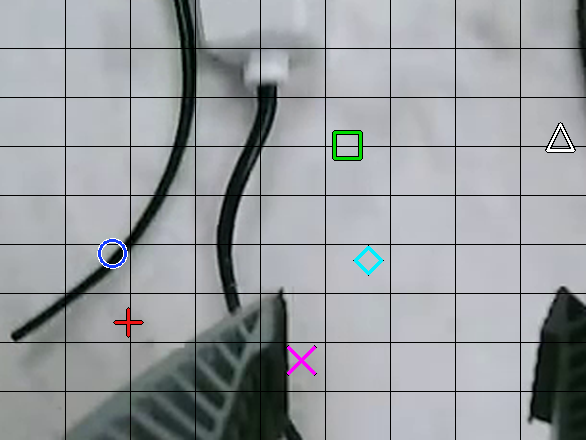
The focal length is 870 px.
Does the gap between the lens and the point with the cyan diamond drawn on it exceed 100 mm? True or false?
true
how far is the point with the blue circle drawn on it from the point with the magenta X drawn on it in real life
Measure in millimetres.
55 mm
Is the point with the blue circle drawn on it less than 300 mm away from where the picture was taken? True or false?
true
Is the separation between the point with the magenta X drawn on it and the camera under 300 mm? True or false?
true
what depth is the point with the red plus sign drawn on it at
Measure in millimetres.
223 mm
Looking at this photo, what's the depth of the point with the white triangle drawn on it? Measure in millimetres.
193 mm
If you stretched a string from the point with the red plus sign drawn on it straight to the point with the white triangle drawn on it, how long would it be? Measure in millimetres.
114 mm
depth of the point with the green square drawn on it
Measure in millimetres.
205 mm
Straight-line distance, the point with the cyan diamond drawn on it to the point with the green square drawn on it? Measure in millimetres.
28 mm
